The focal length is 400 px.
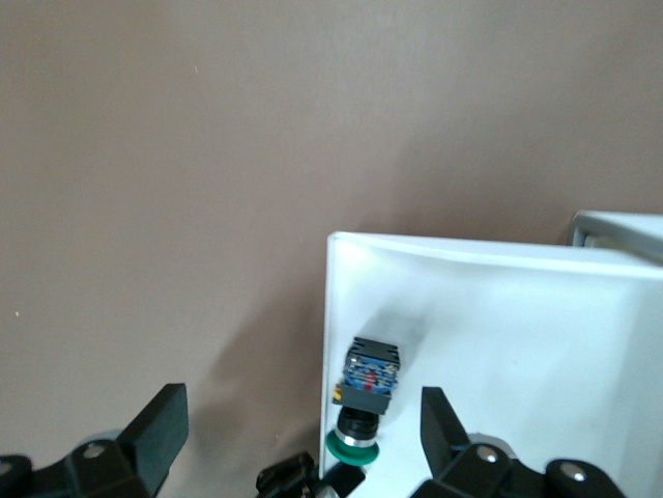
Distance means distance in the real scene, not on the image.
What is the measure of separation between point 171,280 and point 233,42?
22.0cm

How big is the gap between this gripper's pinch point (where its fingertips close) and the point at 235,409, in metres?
0.28

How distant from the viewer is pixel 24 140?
0.37 m

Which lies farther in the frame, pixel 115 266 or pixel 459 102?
pixel 115 266

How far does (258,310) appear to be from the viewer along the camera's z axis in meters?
0.38

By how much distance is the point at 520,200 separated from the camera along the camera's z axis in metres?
0.32

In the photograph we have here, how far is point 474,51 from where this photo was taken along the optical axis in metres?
0.30

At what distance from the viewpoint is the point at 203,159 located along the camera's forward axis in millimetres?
350

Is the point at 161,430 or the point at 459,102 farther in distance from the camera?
the point at 459,102

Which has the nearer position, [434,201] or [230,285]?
[434,201]

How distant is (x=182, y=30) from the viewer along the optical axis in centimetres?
32.5

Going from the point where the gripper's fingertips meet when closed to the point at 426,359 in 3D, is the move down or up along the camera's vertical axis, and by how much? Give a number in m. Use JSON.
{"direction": "down", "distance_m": 0.025}

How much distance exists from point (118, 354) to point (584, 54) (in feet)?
1.63

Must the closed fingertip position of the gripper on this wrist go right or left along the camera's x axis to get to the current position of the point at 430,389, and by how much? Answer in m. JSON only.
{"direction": "right", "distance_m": 0.046}

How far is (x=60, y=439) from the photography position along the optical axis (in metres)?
0.46

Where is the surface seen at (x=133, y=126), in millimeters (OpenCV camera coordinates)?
(-177, -110, 351)

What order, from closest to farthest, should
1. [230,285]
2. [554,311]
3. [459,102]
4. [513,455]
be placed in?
1. [513,455]
2. [554,311]
3. [459,102]
4. [230,285]

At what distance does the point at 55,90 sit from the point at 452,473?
424mm

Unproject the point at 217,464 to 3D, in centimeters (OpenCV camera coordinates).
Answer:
(-12.8, 23.3, 43.5)

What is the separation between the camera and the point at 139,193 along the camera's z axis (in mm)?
367

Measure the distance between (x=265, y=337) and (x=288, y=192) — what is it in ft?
0.47

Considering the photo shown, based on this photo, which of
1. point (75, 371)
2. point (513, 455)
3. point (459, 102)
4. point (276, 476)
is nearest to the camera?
point (513, 455)

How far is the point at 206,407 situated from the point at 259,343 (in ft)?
0.32

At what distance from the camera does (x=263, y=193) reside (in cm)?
35.1

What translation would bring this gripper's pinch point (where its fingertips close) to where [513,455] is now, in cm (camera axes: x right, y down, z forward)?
(6.3, 0.0, -4.8)

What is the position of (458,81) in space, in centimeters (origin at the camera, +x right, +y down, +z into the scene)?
(9.6, -13.1, 30.8)

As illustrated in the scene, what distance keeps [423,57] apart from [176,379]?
37.9 centimetres
